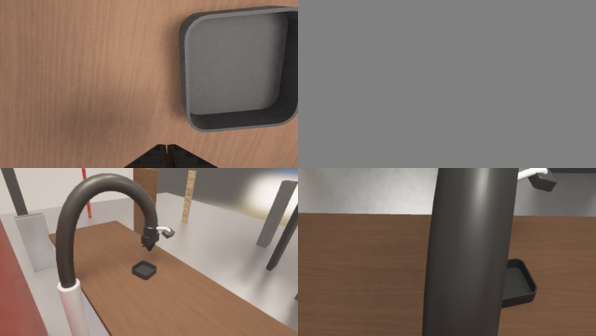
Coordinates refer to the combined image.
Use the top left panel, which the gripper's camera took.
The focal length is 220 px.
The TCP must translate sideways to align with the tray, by 74 mm right.
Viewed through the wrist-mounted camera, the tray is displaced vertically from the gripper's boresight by 29 mm up.
